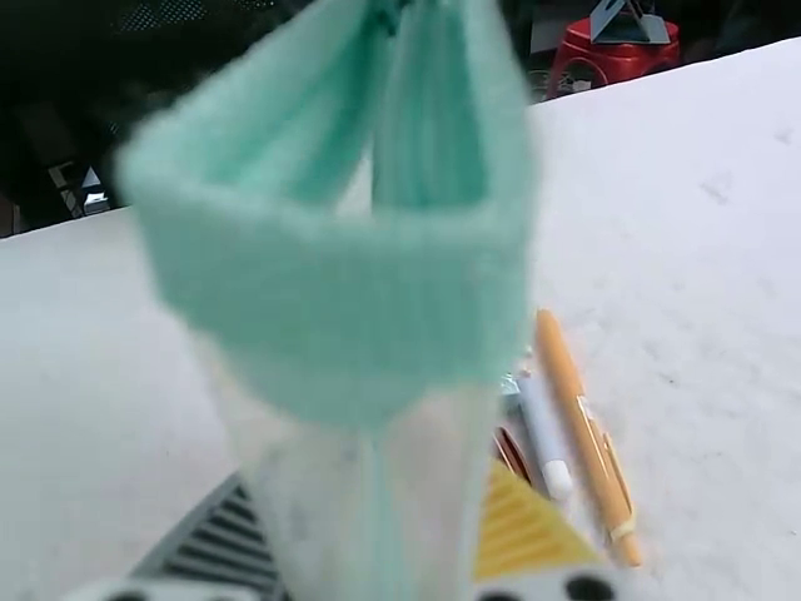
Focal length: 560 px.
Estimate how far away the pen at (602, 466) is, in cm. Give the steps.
Physical span ~ 13.3 cm
Edges: (543, 310), (639, 564)
Span in pixels = sqrt((639 - 543)**2 + (564 - 310)**2) = 272 px
Distance = focal length * physical span / span in pixels = 560 * 13.3 / 272 = 27.4 cm
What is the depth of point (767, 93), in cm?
50.6
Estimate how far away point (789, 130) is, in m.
0.456
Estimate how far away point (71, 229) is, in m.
0.421
